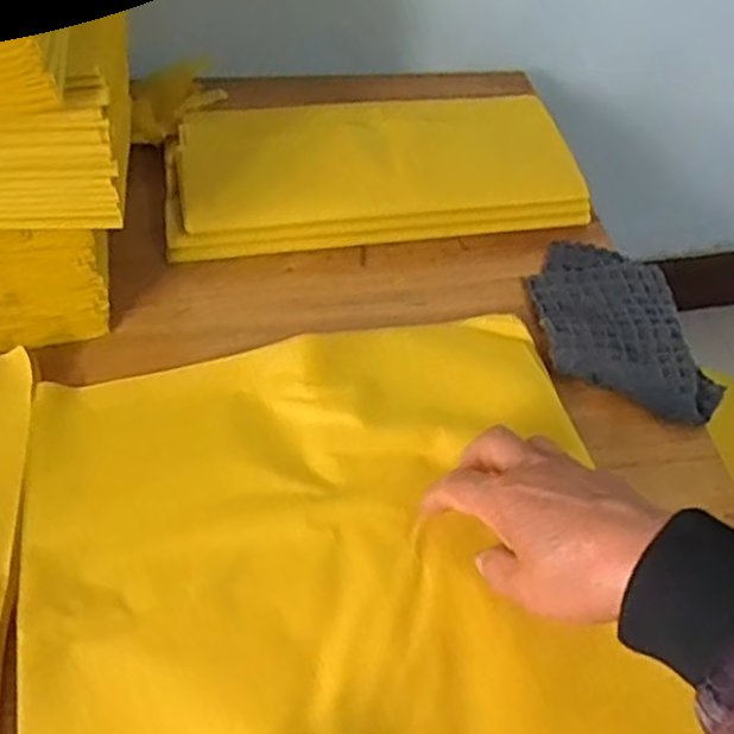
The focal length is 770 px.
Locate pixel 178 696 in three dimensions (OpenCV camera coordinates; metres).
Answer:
(-0.090, 0.157, 0.366)

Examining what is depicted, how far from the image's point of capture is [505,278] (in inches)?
22.15

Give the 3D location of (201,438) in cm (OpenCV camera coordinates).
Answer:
(-9.7, 4.2, 44.8)

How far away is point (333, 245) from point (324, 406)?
0.513ft

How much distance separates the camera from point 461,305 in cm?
54.4

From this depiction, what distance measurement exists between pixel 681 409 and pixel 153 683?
1.115ft

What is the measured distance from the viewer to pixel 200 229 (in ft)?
1.788

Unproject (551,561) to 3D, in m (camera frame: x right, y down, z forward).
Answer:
(0.081, 0.085, 0.335)

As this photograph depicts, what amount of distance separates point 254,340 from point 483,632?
237 millimetres

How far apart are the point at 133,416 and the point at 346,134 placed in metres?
0.274

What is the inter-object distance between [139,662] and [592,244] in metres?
0.435

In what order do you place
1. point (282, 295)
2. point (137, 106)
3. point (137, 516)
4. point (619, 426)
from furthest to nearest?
point (137, 106)
point (282, 295)
point (619, 426)
point (137, 516)

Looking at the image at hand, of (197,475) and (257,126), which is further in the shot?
(257,126)

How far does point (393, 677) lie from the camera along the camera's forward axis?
1.235ft

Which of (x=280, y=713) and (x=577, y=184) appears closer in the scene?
(x=280, y=713)

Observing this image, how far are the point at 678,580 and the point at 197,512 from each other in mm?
247

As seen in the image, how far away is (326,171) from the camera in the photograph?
575mm

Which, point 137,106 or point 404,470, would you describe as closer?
point 404,470

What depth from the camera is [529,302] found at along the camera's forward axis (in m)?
0.543

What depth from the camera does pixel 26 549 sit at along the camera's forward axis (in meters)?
0.401

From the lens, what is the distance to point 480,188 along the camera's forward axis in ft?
1.877

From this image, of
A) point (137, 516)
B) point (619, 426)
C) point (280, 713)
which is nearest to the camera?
point (280, 713)

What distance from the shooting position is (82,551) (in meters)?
0.402
